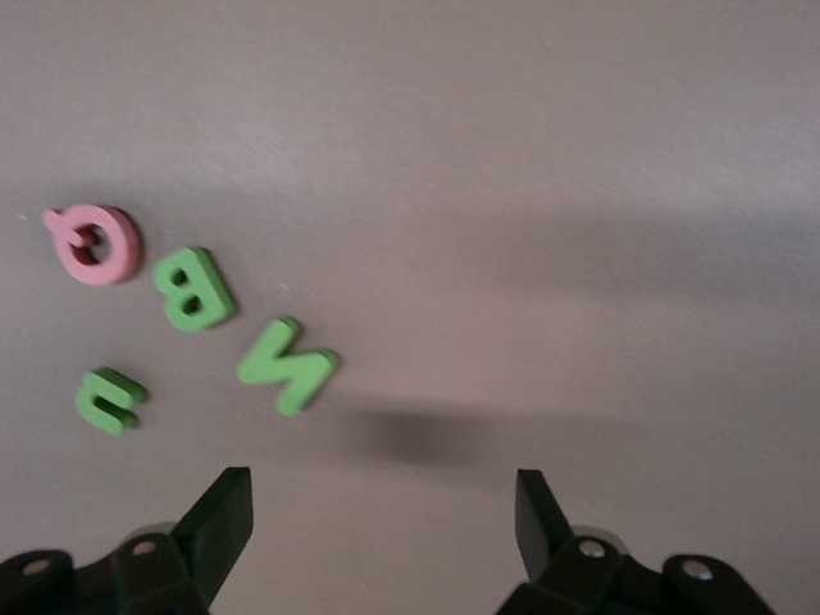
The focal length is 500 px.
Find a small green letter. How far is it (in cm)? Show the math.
Position in the image: (106, 393)
Opposite edges: (81, 386), (131, 411)
Apparent size = √((131 − 81)² + (411 − 386)²) = 56 px
Physical size ≈ 2.3 cm
Distance from the camera = focal length × physical size ÷ apparent size = 500 × 2.3 ÷ 56 = 20.5 cm
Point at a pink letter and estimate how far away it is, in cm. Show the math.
Position in the image: (69, 224)
Opposite edges: (56, 251), (138, 236)
Apparent size = √((138 − 56)² + (251 − 236)²) = 83 px
Physical size ≈ 3.5 cm
Distance from the camera = focal length × physical size ÷ apparent size = 500 × 3.5 ÷ 83 = 21.1 cm
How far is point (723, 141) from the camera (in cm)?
16.9
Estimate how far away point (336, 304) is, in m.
0.199
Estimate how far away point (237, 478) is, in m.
0.142
